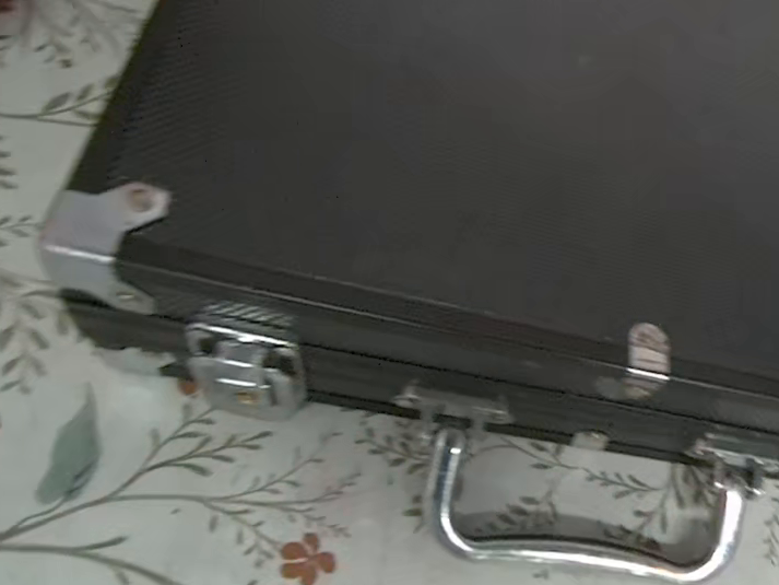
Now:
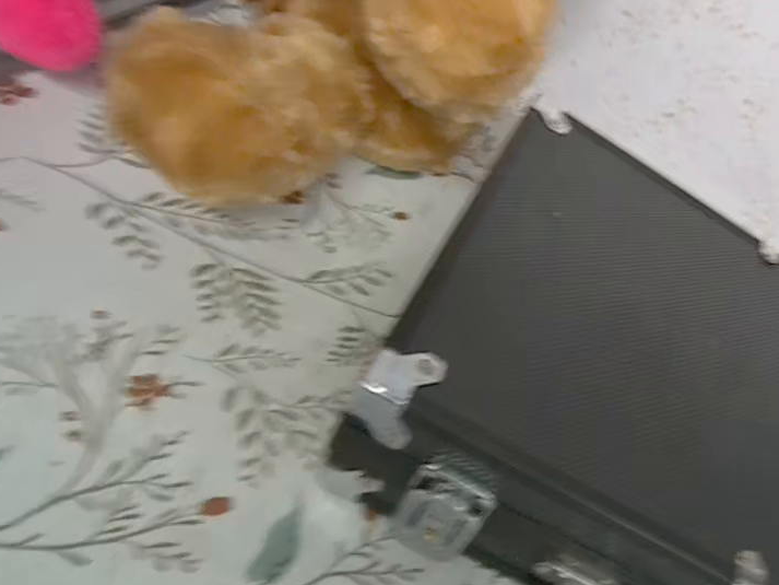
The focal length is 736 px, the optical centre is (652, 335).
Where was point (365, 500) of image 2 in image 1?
[171, 373]
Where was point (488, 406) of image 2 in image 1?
[252, 231]
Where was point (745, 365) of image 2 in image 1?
[628, 83]
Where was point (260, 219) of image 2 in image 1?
out of view
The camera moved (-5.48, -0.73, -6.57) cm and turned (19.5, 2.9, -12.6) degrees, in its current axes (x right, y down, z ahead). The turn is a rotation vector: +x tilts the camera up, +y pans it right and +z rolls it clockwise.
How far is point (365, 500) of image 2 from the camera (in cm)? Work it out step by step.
Match in image 1: (171, 373)
Lens distortion: small, but non-square pixels can throw off triangulation
Depth: about 26.5 cm
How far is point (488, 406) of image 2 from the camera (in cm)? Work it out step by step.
Match in image 1: (252, 231)
Lens distortion: small
Corrected for the turn = (252, 231) rotated by (-19.5, -2.9, 12.6) degrees = (212, 391)
Shift in x = 212 - 488 = -276 px
Pixels from centre = 212 - 652 = -440 px
Depth = (focal length * move right - pixels from centre * move ahead) / shift = (736 * (-5.48) - (-440) * (-6.57)) / (-276) = (-4033.28 - 2890.8) / (-276) = -6924.08 / (-276) = 25.1 cm
